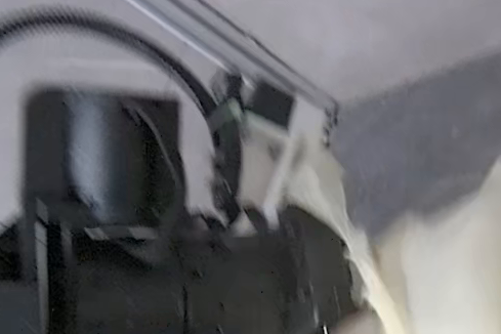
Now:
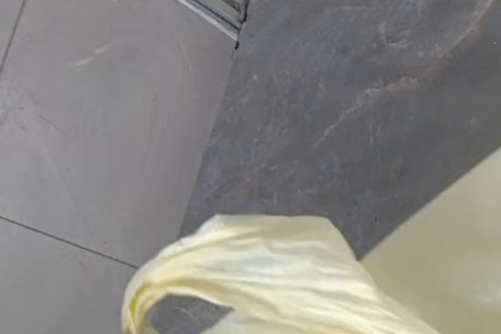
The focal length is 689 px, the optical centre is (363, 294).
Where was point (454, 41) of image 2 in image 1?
out of view
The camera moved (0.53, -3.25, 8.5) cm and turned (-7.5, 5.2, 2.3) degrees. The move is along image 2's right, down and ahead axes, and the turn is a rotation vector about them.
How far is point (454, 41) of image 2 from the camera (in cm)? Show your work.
Match in image 1: out of view, so can't triangulate
Estimated depth ≈ 44.0 cm
